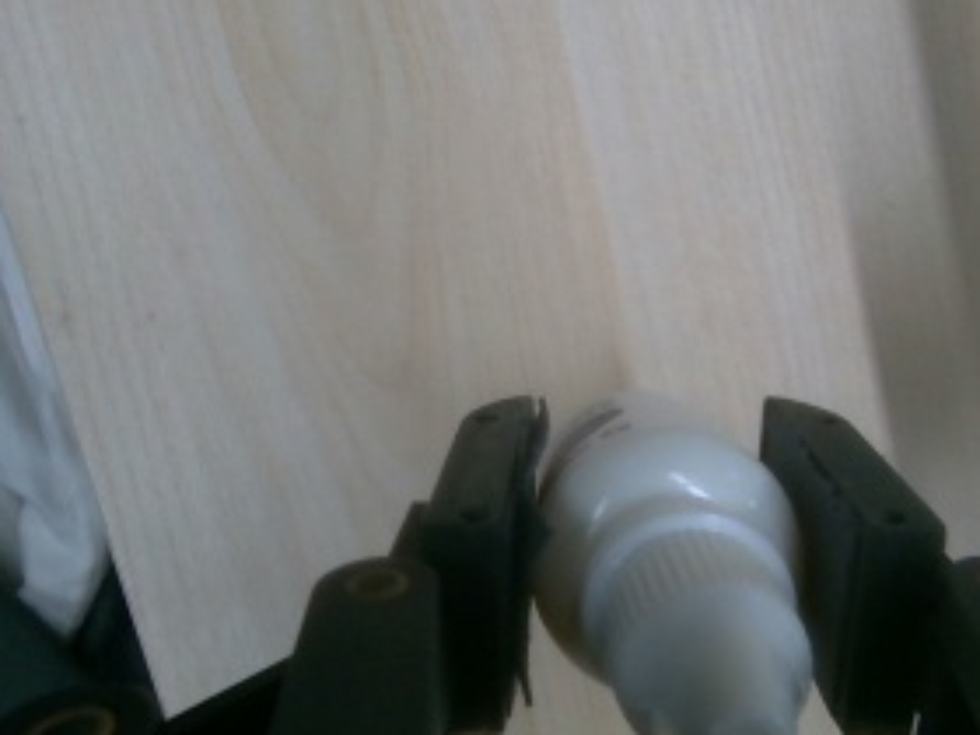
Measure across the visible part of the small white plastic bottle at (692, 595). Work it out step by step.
True span: about 2.8 cm
Edges: (537, 595), (796, 595)
Span in the image = 796 - 537 = 259 px
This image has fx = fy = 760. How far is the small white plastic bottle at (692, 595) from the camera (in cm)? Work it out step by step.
Depth = focal length * true span / span in the image = 760 * 2.8 / 259 = 8.2 cm
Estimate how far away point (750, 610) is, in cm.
6.8
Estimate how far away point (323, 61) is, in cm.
14.1
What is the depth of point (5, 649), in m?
0.211
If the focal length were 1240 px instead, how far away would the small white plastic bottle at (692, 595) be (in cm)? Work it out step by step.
Depth = focal length * true span / span in the image = 1240 * 2.8 / 259 = 13.4 cm
